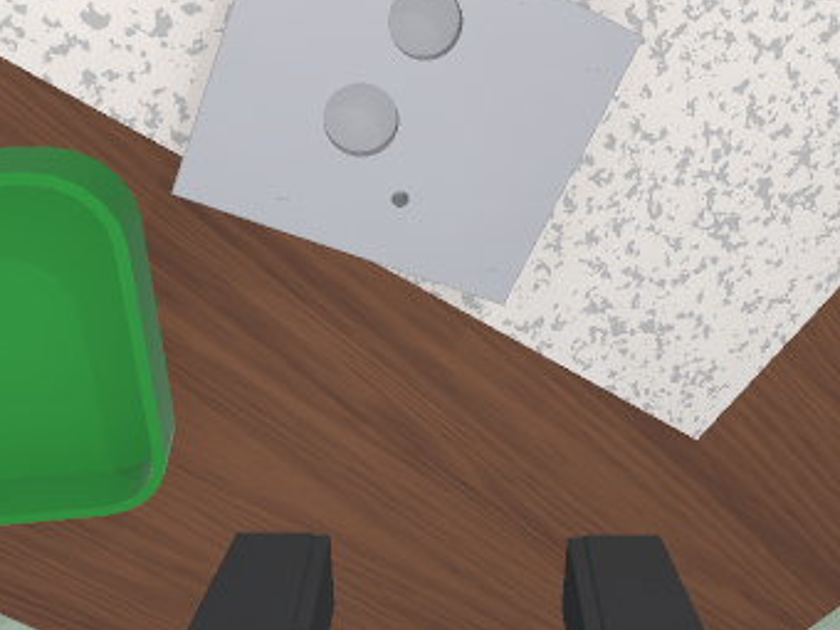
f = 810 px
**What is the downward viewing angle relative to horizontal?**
60°

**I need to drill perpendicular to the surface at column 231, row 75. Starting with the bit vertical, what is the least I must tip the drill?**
0°

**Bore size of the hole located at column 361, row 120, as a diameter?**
2.1 centimetres

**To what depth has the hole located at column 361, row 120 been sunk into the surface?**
0.5 centimetres

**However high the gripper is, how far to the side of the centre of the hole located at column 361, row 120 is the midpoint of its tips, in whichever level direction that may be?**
1.5 centimetres

